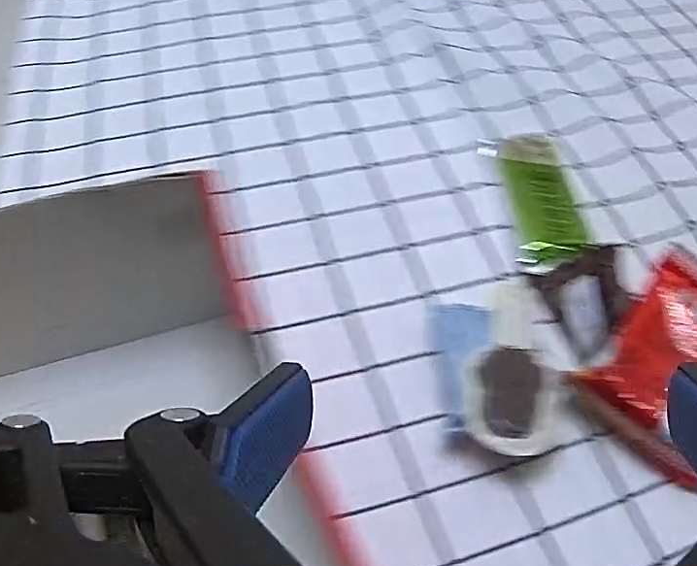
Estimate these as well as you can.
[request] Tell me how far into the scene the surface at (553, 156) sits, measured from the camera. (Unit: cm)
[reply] 46.6 cm.
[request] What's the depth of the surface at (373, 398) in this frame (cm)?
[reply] 37.6 cm.
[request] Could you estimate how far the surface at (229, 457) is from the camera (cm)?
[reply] 10.9 cm.
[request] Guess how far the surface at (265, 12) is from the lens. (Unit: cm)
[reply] 61.7 cm.
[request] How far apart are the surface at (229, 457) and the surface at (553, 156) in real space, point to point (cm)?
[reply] 40.5 cm.
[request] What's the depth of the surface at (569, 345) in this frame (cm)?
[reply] 38.6 cm.
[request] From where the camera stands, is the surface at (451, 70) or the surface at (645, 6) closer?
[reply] The surface at (451, 70).
